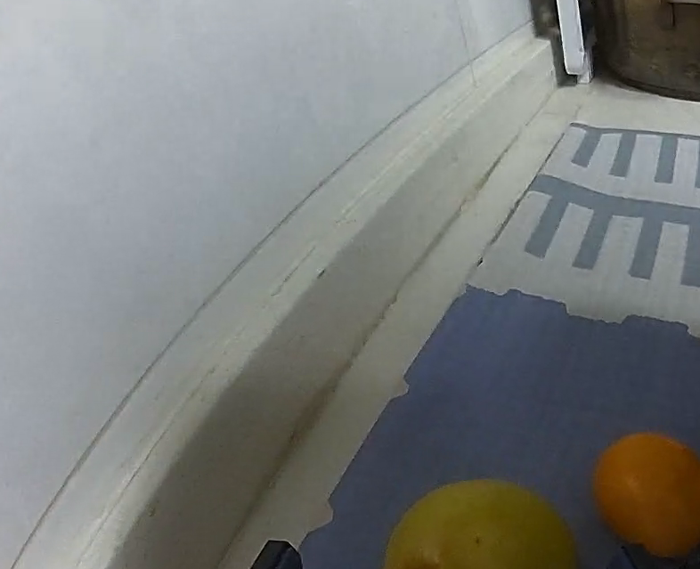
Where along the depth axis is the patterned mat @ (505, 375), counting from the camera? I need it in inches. about 7.6 in
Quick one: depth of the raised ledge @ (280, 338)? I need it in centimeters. about 19.8 cm
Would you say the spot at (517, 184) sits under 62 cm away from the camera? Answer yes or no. yes
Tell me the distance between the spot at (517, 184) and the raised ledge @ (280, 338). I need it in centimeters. about 17.2 cm
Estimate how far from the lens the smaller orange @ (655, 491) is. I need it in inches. about 4.5 in
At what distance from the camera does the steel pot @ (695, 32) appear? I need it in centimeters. about 31.3 cm
